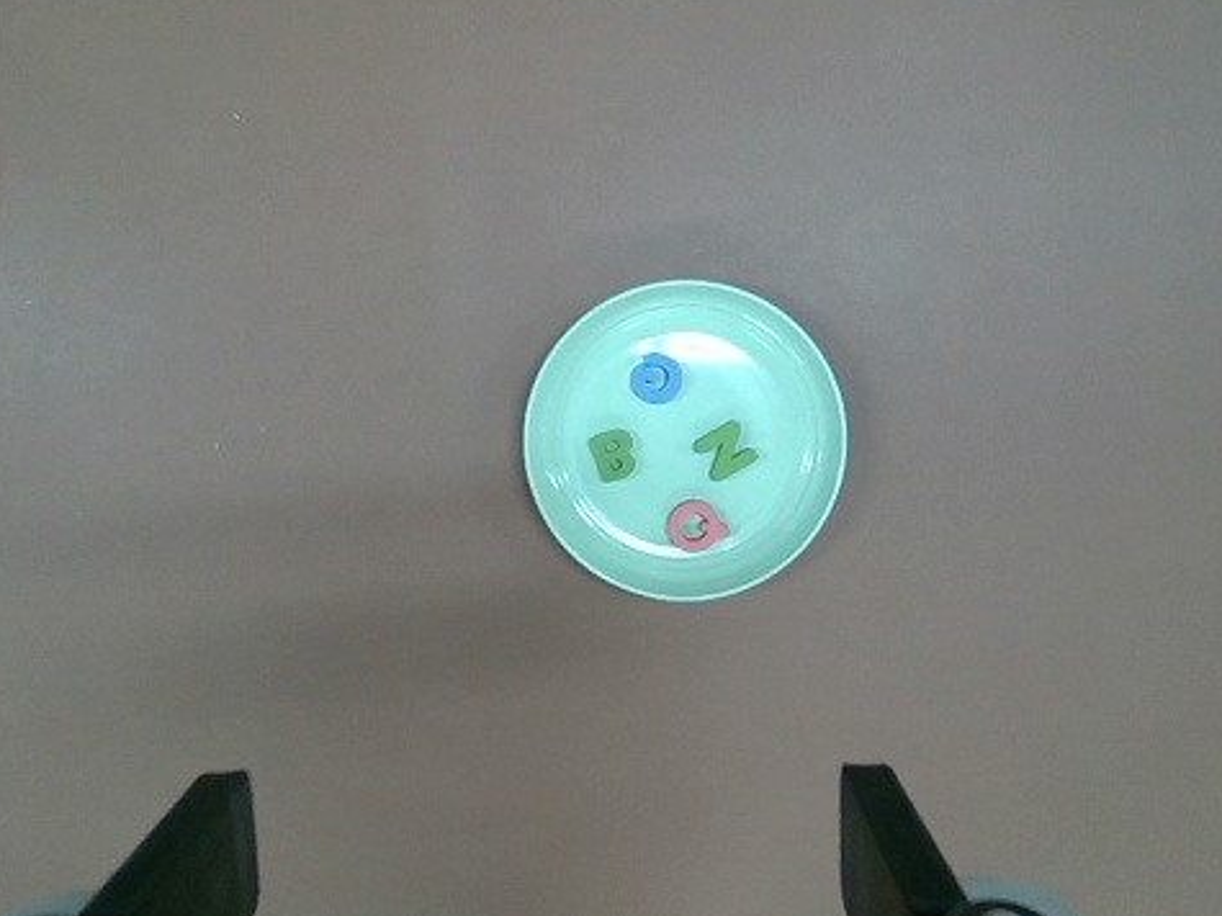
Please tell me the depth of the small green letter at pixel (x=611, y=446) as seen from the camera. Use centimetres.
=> Around 63.2 cm.
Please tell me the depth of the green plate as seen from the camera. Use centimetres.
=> Around 63.2 cm.
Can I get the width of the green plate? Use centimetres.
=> Around 19.6 cm.
